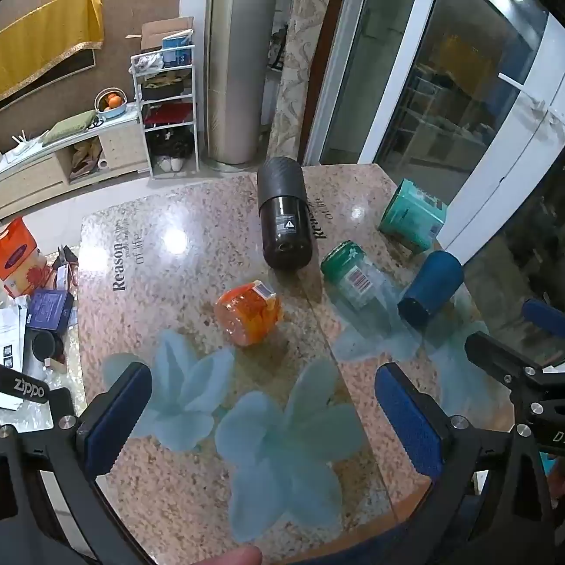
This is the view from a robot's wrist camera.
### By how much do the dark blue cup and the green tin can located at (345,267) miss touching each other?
approximately 56 mm

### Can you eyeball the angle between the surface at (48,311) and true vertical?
approximately 89°

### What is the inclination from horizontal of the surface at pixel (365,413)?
approximately 0°

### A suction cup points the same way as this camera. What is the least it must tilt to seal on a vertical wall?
approximately 59°

